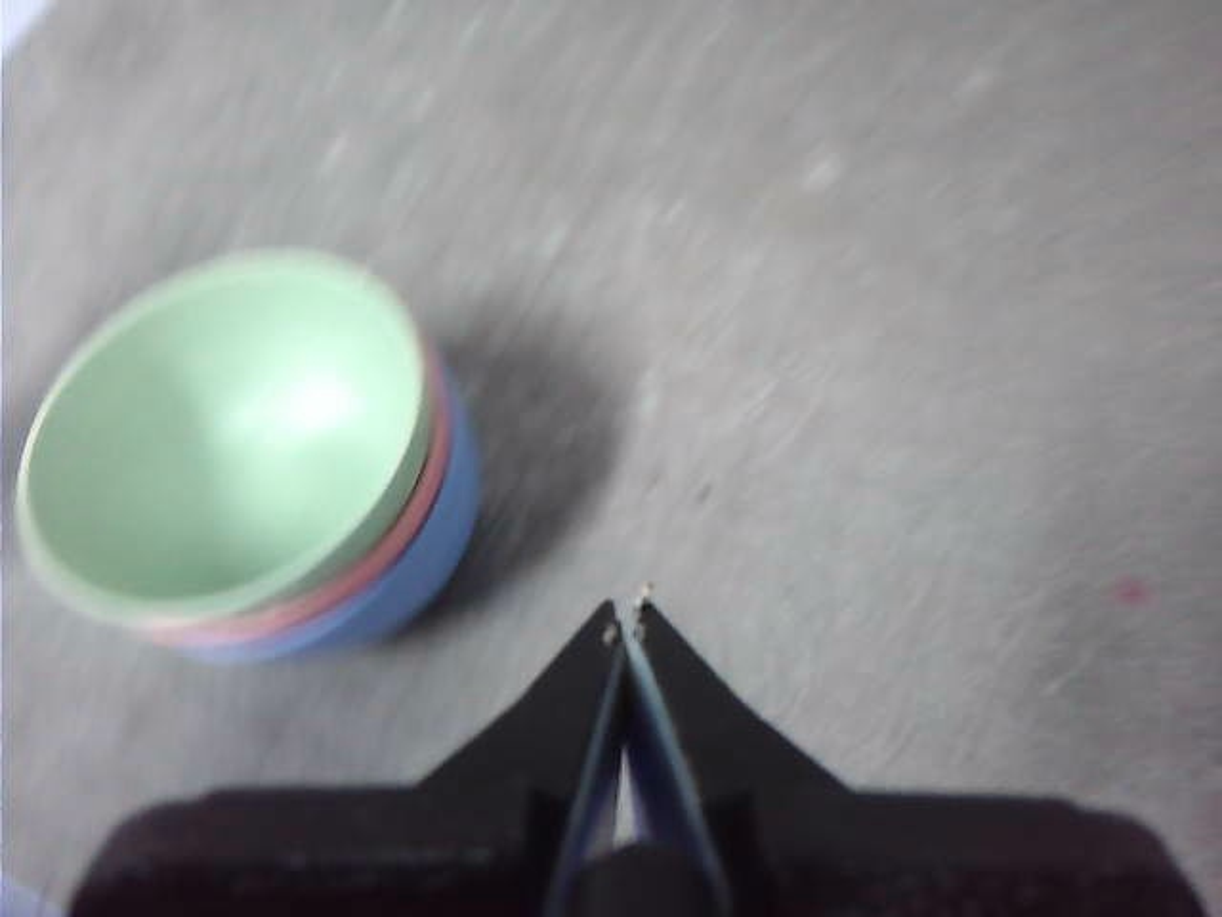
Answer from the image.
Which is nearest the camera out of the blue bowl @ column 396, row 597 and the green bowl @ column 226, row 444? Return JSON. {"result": "blue bowl"}
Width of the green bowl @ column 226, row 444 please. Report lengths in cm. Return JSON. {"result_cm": 14.8}
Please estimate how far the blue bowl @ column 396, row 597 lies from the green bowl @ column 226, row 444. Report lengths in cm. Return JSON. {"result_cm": 12.4}
